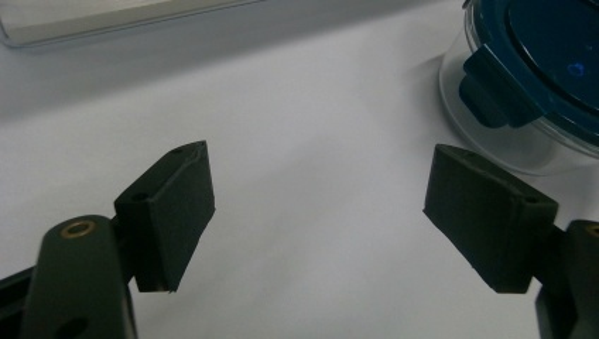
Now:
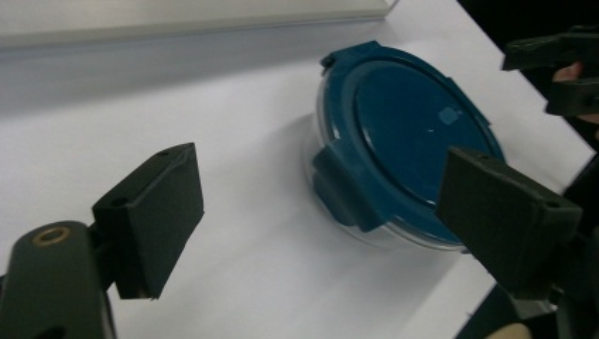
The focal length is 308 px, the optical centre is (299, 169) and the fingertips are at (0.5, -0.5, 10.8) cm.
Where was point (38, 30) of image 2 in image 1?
[86, 14]
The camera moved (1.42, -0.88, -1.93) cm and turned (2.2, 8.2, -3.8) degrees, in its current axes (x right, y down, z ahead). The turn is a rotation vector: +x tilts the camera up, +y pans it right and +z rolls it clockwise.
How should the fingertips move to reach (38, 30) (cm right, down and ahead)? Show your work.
In image 1: (86, 14)
Lens distortion: small
With the camera's turn undone = (86, 14) rotated by (-2.2, -8.2, 3.8) degrees = (31, -5)
Parallax in y = -5 - 30 = -35 px
Pixels from centre = -5 - 169 = -174 px
Depth = (focal length * move down - pixels from centre * move ahead) / parallax = (308 * (-0.88) - (-174) * (-1.93)) / (-35) = (-271.04 - 335.82) / (-35) = -606.86 / (-35) = 17.3 cm
Right of the camera: about -14.8 cm
Down from the camera: about -7.9 cm
Offset = (right, down, depth) - fingertips = (-14.8, -7.9, 17.3) - (0.5, -0.5, 10.8) = (-15.3, -7.4, 6.5) cm
Between the fingers? no
